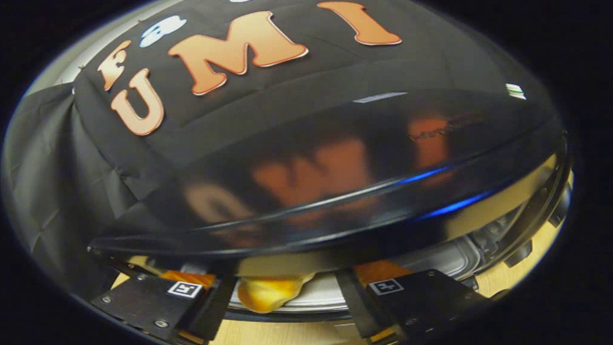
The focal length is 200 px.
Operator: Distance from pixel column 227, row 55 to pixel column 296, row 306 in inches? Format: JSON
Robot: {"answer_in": 26.4}
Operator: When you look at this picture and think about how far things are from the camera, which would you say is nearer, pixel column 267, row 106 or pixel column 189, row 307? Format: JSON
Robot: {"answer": "pixel column 189, row 307"}
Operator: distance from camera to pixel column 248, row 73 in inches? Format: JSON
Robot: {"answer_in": 19.7}
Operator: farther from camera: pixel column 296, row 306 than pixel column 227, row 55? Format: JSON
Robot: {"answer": false}
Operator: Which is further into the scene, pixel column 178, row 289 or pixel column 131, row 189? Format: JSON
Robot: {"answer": "pixel column 131, row 189"}
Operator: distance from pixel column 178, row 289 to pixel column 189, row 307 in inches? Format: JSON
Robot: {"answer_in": 0.6}
